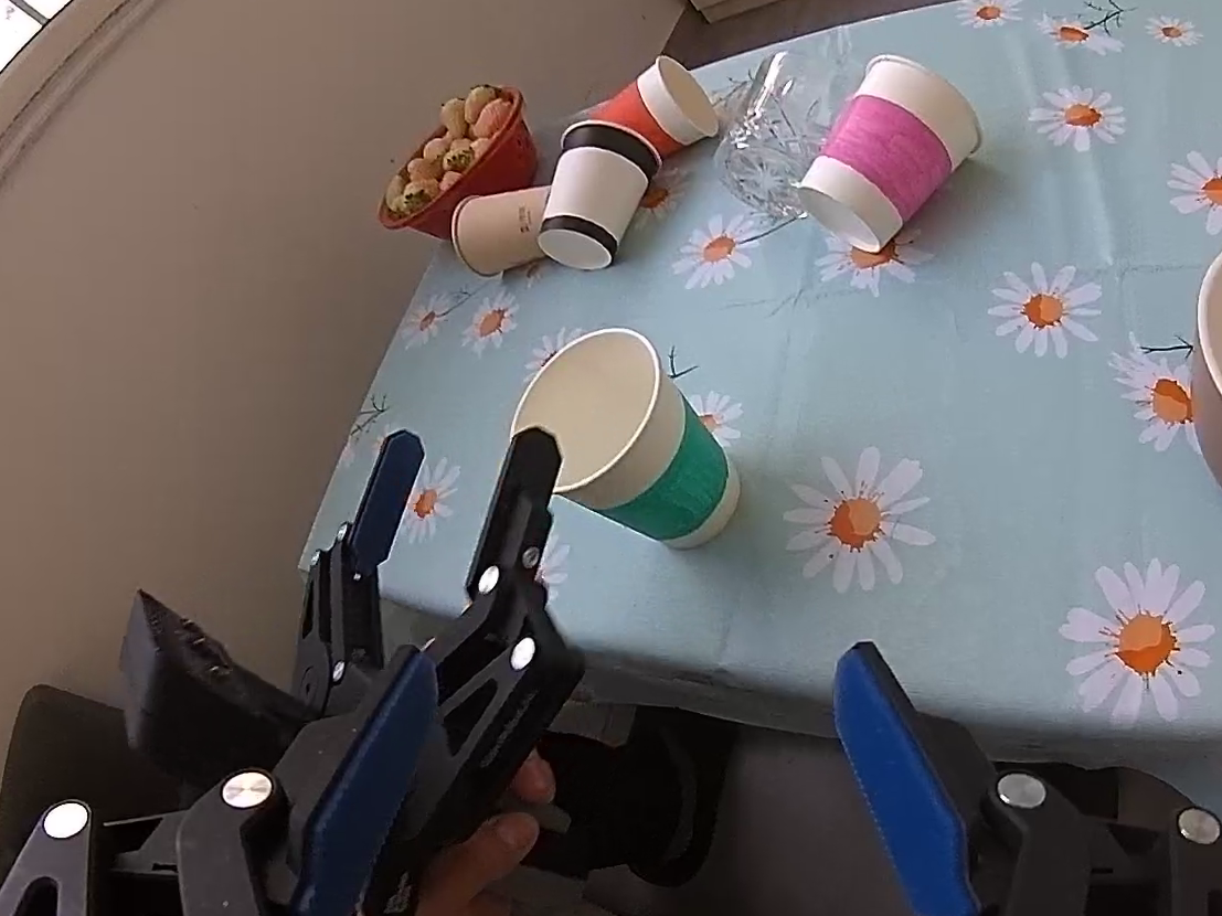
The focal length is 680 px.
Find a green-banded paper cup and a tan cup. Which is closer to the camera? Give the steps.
Green-banded paper cup: pixel (640, 457), depth ≈ 25.7 cm
Tan cup: pixel (493, 229), depth ≈ 49.2 cm
Compare the depths: 25.7 < 49.2
Closer to the camera: green-banded paper cup
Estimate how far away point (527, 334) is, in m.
0.49
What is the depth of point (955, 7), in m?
0.38
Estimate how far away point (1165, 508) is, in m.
0.20
